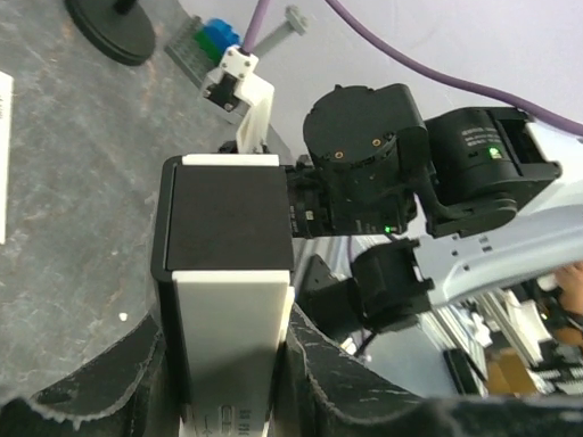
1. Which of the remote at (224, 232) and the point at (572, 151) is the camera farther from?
The point at (572, 151).
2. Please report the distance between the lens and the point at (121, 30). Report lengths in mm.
Approximately 515 millimetres.
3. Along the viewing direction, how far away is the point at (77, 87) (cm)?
Approximately 44.5 centimetres.
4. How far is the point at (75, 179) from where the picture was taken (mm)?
Approximately 394 millimetres.
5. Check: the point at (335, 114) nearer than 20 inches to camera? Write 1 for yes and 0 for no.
1
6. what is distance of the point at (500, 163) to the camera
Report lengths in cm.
Approximately 33.7 centimetres.
